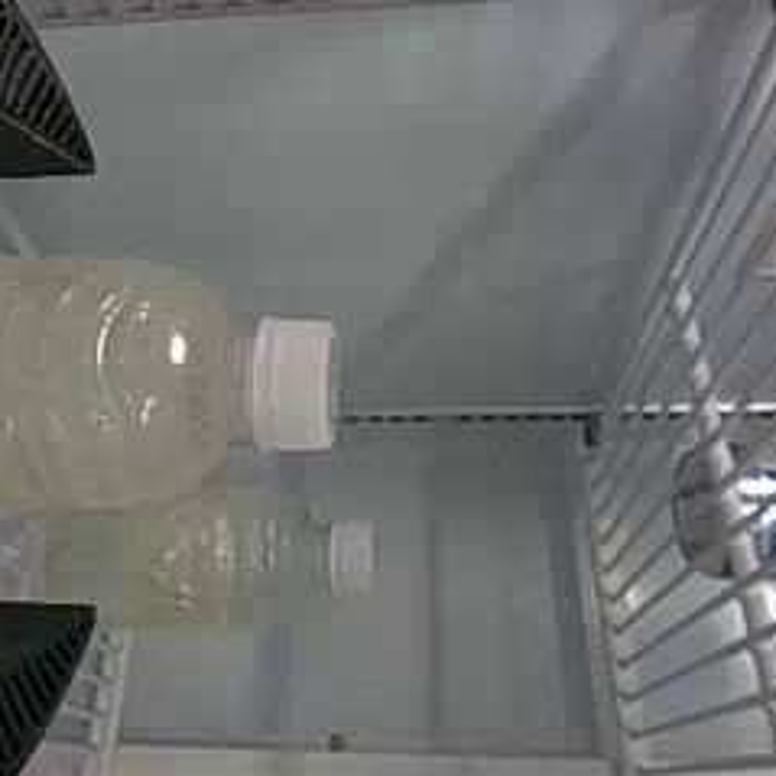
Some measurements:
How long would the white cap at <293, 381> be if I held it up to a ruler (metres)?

My estimate is 0.029 metres.

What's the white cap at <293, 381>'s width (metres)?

The white cap at <293, 381>: about 0.019 metres.

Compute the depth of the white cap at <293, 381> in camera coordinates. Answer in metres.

About 0.156 metres from the camera.

